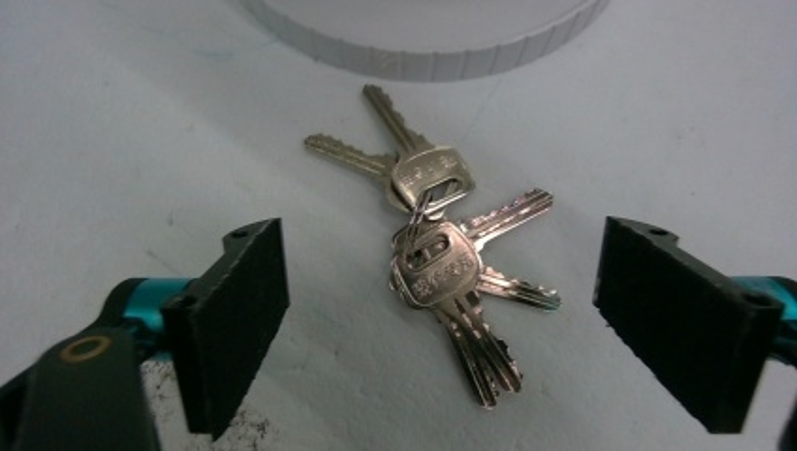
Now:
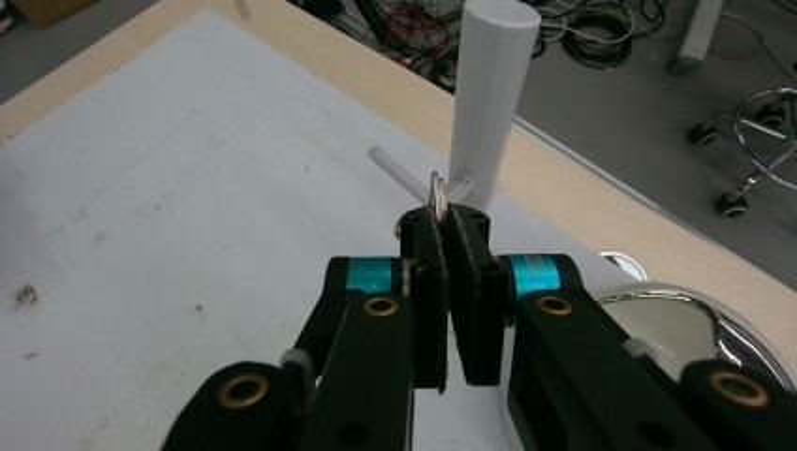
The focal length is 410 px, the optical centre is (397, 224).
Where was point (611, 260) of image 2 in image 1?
out of view
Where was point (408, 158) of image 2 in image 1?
out of view
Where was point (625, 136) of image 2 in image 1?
out of view
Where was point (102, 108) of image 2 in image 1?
out of view
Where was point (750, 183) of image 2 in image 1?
out of view
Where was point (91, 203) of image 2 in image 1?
out of view
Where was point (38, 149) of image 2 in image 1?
out of view
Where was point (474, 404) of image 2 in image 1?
out of view
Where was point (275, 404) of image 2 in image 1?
on the gripper
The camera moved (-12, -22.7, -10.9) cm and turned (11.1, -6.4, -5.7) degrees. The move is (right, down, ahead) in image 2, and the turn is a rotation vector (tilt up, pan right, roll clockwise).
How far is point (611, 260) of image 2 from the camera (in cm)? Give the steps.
In image 1: out of view, so can't triangulate
Depth ≈ 34.1 cm
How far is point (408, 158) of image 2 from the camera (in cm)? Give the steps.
In image 1: out of view, so can't triangulate
Depth ≈ 39.1 cm
